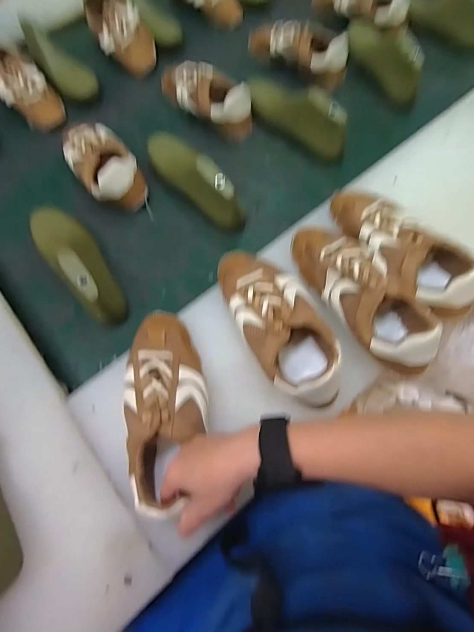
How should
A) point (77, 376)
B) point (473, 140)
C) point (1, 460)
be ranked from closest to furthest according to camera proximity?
point (1, 460), point (77, 376), point (473, 140)

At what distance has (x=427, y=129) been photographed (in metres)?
0.62

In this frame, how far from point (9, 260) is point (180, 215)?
304 mm

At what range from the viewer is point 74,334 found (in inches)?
20.55

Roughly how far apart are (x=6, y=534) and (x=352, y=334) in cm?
46.0

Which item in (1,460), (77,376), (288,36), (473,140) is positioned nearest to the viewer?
(1,460)

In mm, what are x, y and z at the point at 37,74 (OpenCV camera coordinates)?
(-437, -530, 737)

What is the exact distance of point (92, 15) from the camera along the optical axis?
0.80 metres

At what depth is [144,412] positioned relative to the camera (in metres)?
0.35

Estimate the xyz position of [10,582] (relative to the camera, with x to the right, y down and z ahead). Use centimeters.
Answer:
(-24.6, 29.0, 36.6)

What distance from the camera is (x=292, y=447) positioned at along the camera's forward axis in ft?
0.88

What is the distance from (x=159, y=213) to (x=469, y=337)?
2.216 feet

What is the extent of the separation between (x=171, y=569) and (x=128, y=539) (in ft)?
0.19

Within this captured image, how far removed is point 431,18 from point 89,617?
1206mm

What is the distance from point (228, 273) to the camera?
463 mm

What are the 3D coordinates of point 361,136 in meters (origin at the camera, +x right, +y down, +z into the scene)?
(0.239, -0.345, 0.644)

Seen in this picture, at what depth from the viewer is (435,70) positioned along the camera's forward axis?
793 millimetres

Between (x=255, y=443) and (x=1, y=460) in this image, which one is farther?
(x=1, y=460)

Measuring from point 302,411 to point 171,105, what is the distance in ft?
2.27

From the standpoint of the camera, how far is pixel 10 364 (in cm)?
47.5

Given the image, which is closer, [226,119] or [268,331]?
[268,331]

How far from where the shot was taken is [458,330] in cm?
70.8

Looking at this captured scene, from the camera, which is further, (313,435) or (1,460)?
(1,460)
